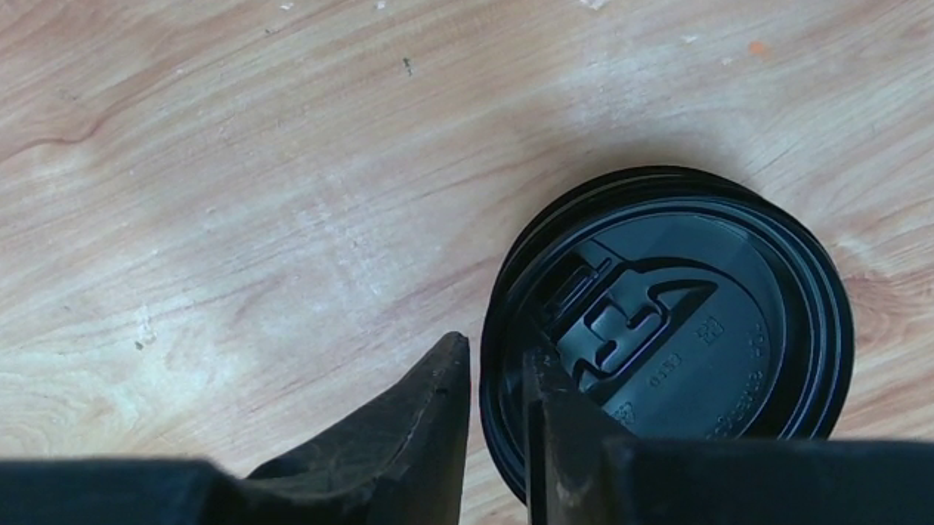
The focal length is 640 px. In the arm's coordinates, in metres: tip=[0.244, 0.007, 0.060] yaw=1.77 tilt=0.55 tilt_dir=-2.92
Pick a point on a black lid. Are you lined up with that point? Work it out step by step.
Black lid: pixel (676, 286)
Going straight down, the gripper lands at: (497, 328)
Offset right in the picture ~ 0.046 m
Offset up in the picture ~ 0.009 m
Picture right, in the arm's axes = (cos(yaw), sin(yaw)) = (cos(1.77), sin(1.77)) = (-0.198, 0.980)
Picture up, in the arm's axes = (-sin(yaw), cos(yaw)) = (-0.980, -0.198)
Move = offset right * picture right + offset up * picture up = 0.046 * (-0.198, 0.980) + 0.009 * (-0.980, -0.198) = (-0.018, 0.043) m
Goal = tip + move = (0.244, 0.007) + (-0.018, 0.043) = (0.226, 0.050) m
Length of the move = sqrt((-0.018)**2 + 0.043**2) = 0.047 m
Lined up (within 0.02 m)? 0.047 >= 0.02, so no
